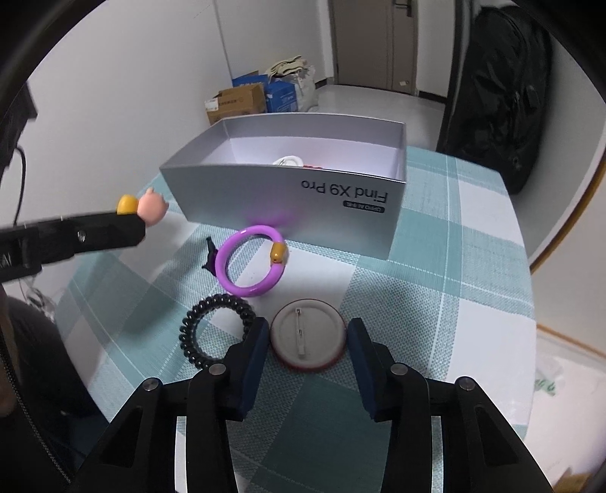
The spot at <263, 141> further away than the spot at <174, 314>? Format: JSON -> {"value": true}
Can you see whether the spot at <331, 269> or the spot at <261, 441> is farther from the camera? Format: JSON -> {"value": "spot at <331, 269>"}
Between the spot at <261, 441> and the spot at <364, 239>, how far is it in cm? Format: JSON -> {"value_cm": 13}
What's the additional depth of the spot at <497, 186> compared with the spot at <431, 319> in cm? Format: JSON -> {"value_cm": 7}
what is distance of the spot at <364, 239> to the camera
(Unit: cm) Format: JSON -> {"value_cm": 14}
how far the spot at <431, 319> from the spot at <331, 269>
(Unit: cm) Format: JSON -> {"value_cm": 7}
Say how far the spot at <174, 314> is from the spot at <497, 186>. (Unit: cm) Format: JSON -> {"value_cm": 34}
